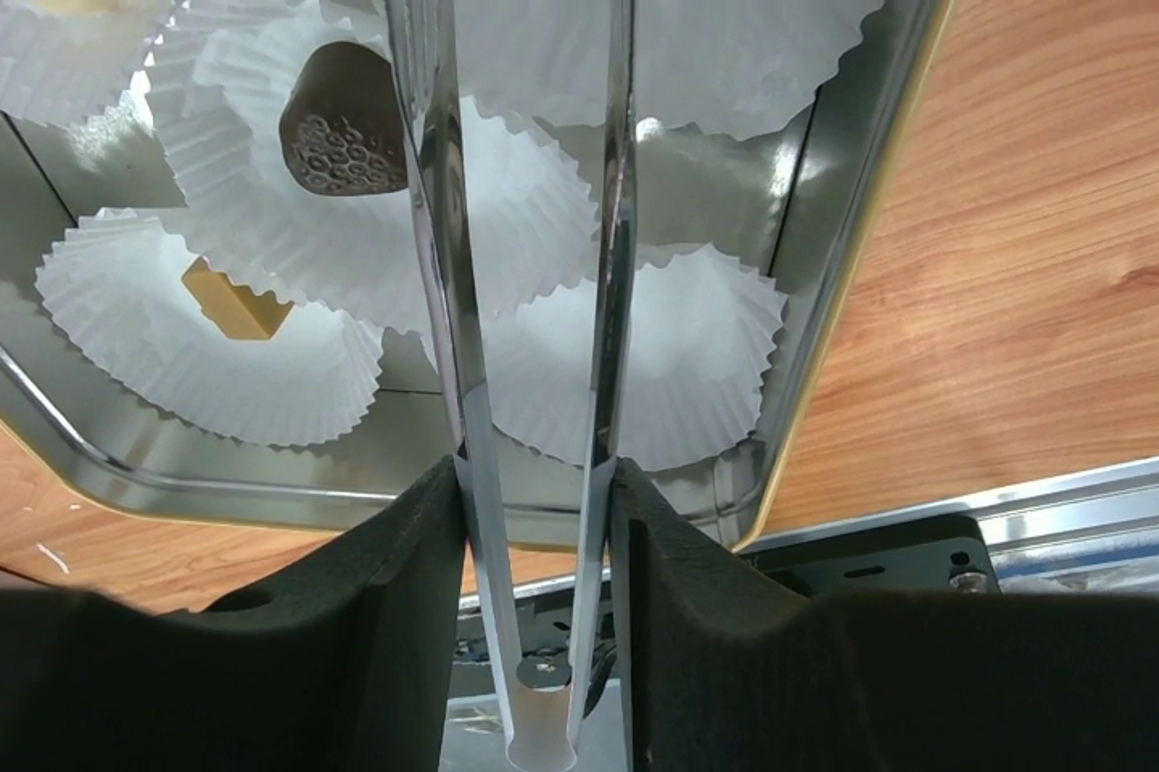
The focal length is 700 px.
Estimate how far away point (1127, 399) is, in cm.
20.4
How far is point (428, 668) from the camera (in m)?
0.102
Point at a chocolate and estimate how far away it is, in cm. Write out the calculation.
Pixel: (343, 137)
Endpoints: (331, 44), (349, 194)
Size in pixels = √((349 − 331)² + (194 − 44)²) = 151 px
True size ≈ 2.9 cm
Depth = focal length × true size / size in pixels = 700 × 2.9 / 151 = 13.4 cm
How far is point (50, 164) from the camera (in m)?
0.169
